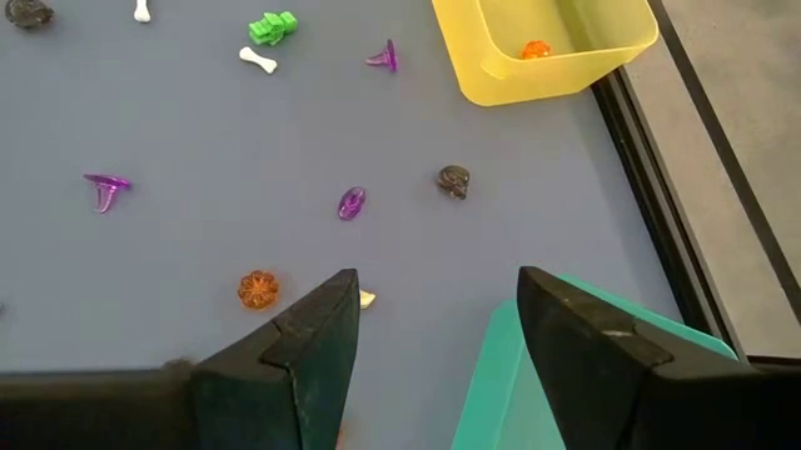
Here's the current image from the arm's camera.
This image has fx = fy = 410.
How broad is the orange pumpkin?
Approximately 24 mm
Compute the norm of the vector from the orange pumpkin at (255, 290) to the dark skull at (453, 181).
Approximately 144 mm
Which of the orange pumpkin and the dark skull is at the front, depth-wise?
The orange pumpkin
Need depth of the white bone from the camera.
Approximately 280 mm
